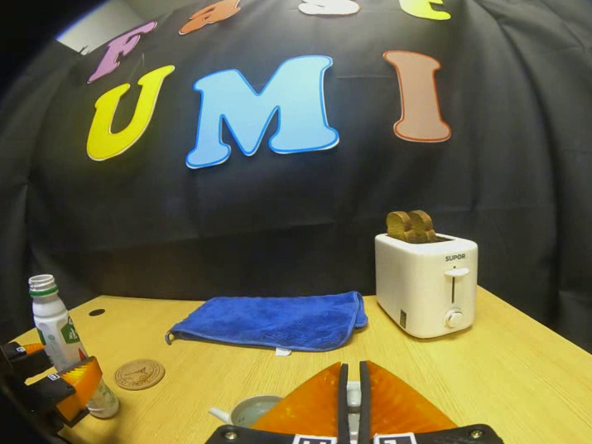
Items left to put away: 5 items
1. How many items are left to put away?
5 items
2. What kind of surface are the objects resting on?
They are resting on a light wood-coloured table.
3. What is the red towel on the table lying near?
The towel is blue, not red; it's near the toaster.
4. i need the depth for the round coaster located at (138, 375)
28.3cm
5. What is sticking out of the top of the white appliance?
Slices of toasted bread are sticking out of the top of the white toaster.
